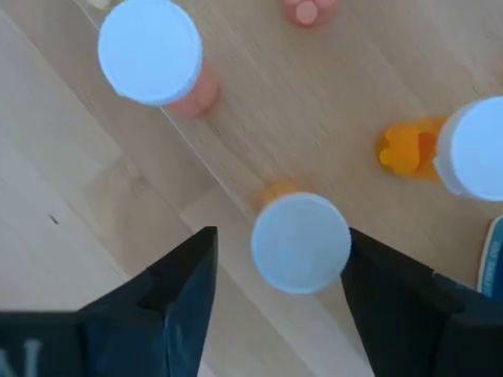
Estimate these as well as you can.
1. How much up or down, in gripper terms, separates the jaws' aim from the white cap @ (151, 48)?
(A) 59 mm up
(B) 59 mm down
A
2. can u tell if the white cap @ (151, 48) is left or right of gripper
(A) right
(B) left
B
